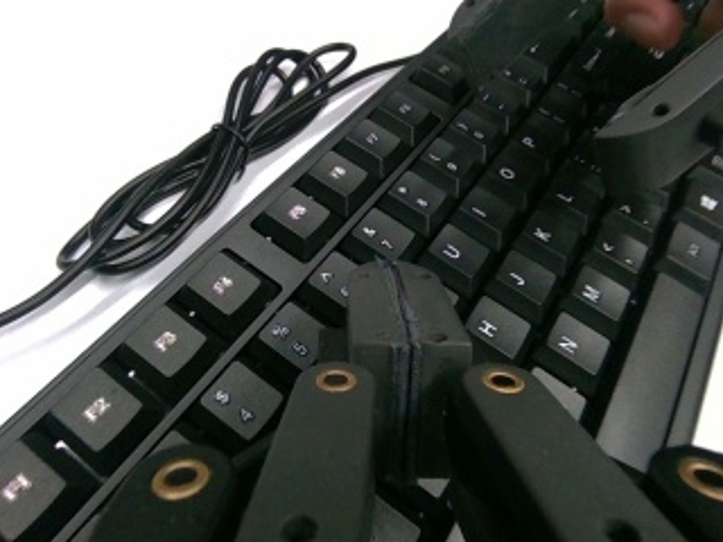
From the camera's viewpoint, is the spot at (473, 98) closer in than the keyboard located at (500, 215)? Reply YES or NO.

NO

Depth to the spot at (694, 403), please.

about 12.9 cm

How far away does the spot at (489, 360) sit from the point where this was shot?

about 12.0 cm

Can you tell how far the spot at (471, 425) is from the camera?

about 6.5 cm

How much farther than the spot at (229, 260) is the spot at (220, 66) from the camera?

about 7.5 cm

How far away from the viewer does the spot at (145, 315) sit?

about 11.4 cm

The spot at (694, 403) from the keyboard located at (500, 215), distance?

about 7.0 cm

